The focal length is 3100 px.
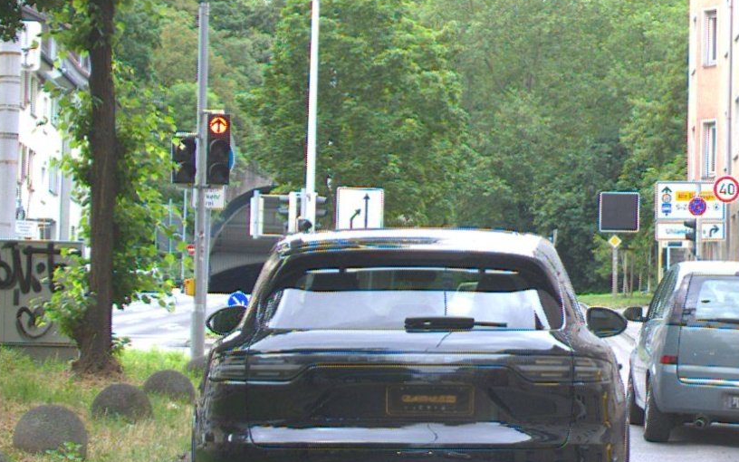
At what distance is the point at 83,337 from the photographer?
32704mm

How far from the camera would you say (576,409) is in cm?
1319

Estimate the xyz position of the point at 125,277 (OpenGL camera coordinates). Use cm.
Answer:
(-235, -45, -3022)

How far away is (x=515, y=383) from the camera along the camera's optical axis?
42.7 feet

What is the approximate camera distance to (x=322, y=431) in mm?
13095

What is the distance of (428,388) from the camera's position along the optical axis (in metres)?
13.1

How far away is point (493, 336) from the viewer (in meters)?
13.2

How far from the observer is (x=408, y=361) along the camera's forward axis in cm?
1317

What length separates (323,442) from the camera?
13083 mm

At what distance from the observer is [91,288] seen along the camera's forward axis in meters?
32.7
